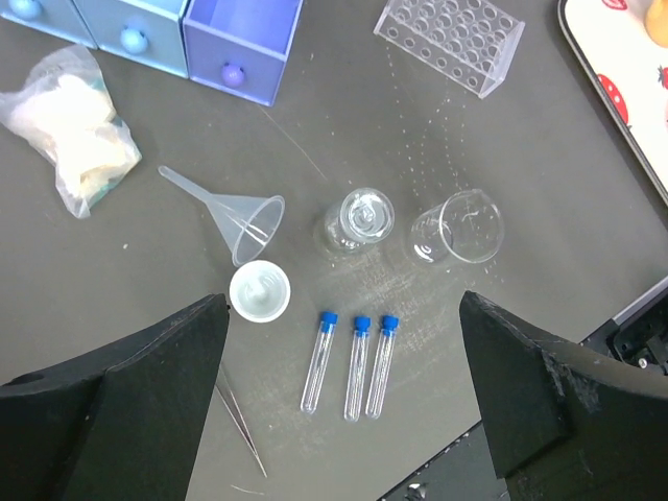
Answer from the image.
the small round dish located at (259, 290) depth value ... 31 centimetres
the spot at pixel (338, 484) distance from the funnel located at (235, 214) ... 24 centimetres
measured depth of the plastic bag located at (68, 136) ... 28 centimetres
